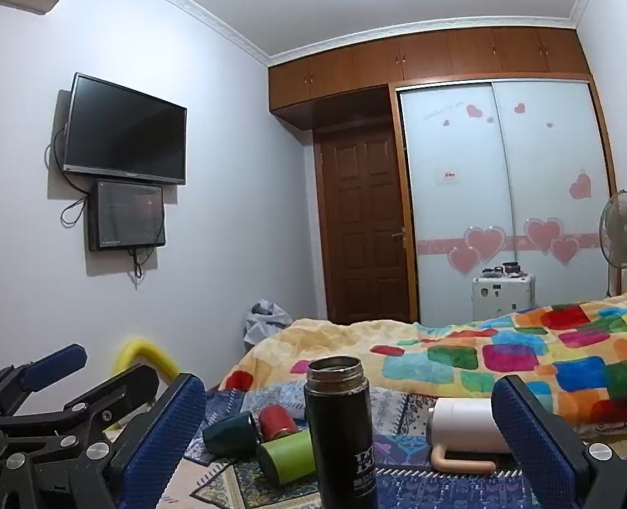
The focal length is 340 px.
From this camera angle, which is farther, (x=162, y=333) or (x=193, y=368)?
(x=193, y=368)

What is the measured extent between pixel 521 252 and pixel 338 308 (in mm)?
1760

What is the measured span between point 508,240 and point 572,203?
0.55 meters

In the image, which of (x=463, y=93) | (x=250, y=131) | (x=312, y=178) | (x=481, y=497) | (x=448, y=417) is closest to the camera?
(x=481, y=497)

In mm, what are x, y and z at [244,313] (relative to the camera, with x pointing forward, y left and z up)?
(2188, 454, -382)

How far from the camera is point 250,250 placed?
2339 millimetres

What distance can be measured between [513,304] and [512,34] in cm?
198.2

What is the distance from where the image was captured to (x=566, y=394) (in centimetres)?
59.4

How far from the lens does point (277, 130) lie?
9.196 ft

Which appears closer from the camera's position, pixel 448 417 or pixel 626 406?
pixel 448 417

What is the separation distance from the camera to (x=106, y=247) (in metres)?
1.23

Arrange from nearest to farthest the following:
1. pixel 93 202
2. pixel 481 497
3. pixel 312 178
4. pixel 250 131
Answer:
pixel 481 497
pixel 93 202
pixel 250 131
pixel 312 178

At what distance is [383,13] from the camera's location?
2.01m

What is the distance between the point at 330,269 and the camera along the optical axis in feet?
10.57

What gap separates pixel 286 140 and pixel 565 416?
9.412 feet

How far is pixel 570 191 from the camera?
179.3 cm

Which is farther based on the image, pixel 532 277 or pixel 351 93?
pixel 351 93

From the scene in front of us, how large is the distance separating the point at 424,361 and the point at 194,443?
0.59m

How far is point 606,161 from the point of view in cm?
163.4

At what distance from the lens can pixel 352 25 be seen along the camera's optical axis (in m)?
2.20

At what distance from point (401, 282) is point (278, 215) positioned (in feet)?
3.93

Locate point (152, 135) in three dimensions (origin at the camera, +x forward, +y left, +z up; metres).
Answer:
(1.461, 0.787, 0.585)

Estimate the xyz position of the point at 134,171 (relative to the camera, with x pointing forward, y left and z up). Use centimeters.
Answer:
(137.1, 81.0, 38.7)
